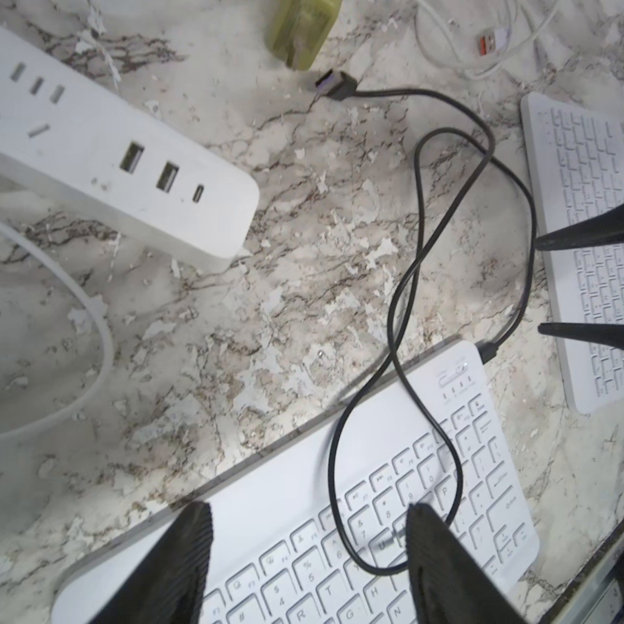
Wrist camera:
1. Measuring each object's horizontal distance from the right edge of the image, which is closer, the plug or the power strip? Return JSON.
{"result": "the plug"}
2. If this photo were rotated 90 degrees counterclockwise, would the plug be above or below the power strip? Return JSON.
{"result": "above"}
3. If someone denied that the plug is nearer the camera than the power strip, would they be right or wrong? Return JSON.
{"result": "right"}
